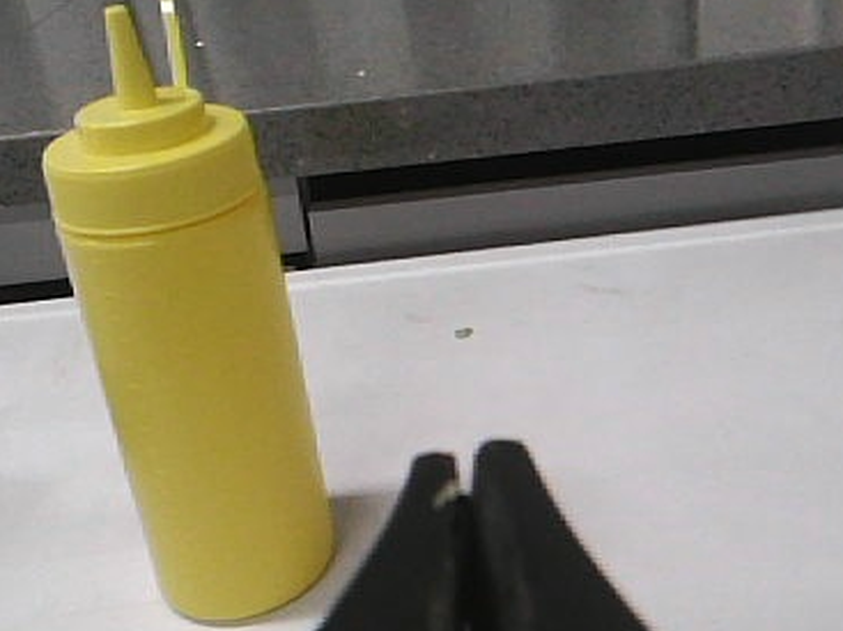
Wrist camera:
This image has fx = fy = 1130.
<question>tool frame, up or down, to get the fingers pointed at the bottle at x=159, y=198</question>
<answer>Down</answer>
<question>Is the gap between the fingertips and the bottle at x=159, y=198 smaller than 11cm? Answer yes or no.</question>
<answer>No</answer>
